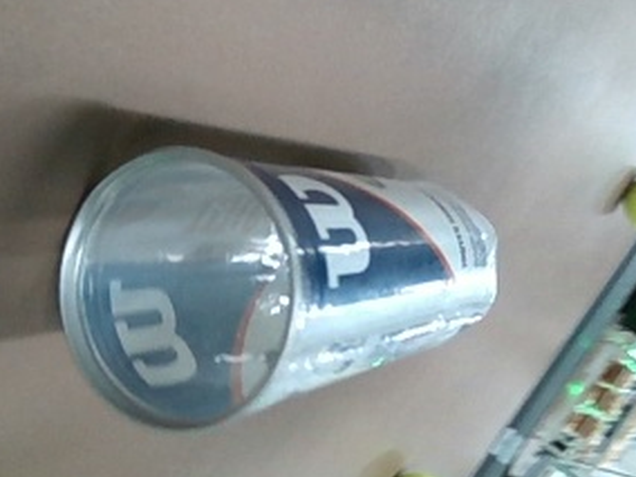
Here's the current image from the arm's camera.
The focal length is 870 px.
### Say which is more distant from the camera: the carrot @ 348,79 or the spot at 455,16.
The camera can't see the carrot from here.

### Find the can. Give the pixel, then the depth in cm.
267,283, 25.0 centimetres

### Guess how far the spot at 231,184 is from the lens.
24.3 centimetres

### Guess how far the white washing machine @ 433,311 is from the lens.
This image doesn't seem to have a white washing machine in it.

### Do you think the spot at 281,419 or the spot at 238,395 is closer to the camera?
The spot at 238,395

